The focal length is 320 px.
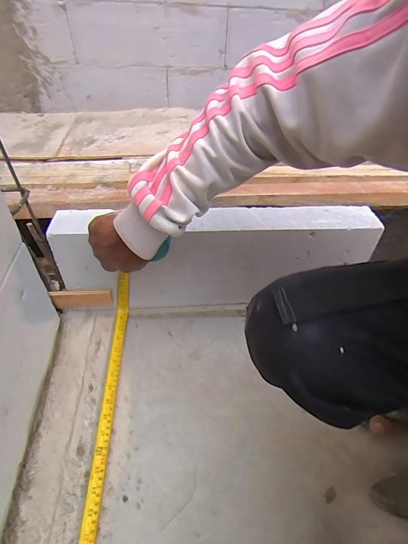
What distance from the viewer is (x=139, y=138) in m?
1.09

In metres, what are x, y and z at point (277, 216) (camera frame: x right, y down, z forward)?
(0.138, -0.106, 0.599)

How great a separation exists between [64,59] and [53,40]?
6.6 centimetres

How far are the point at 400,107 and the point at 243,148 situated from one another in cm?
14.8

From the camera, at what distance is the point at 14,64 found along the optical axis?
1264mm

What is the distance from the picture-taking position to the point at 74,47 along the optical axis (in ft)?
3.97

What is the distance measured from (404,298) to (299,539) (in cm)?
38.8

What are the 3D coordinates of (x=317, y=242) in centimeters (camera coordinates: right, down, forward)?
(21.2, -5.4, 59.1)

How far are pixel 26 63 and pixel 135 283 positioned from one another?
119.8 cm

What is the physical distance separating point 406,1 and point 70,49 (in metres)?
1.37

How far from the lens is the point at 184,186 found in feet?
1.22

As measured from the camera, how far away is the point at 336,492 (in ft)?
1.57

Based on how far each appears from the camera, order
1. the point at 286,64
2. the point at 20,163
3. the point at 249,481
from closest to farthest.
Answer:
the point at 286,64, the point at 249,481, the point at 20,163

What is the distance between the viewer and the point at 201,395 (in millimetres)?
580

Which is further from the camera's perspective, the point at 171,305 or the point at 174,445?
the point at 171,305

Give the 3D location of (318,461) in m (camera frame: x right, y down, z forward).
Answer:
(0.184, 0.304, 0.508)

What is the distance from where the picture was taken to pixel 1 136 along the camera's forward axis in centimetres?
108.0

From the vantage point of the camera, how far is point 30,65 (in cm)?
126.0

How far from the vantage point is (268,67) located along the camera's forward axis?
1.011 feet

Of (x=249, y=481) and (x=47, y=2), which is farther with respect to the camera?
(x=47, y=2)

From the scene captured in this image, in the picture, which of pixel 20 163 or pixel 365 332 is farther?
pixel 20 163

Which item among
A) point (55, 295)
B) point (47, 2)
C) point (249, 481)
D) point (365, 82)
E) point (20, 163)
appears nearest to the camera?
point (365, 82)

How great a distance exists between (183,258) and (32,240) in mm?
271
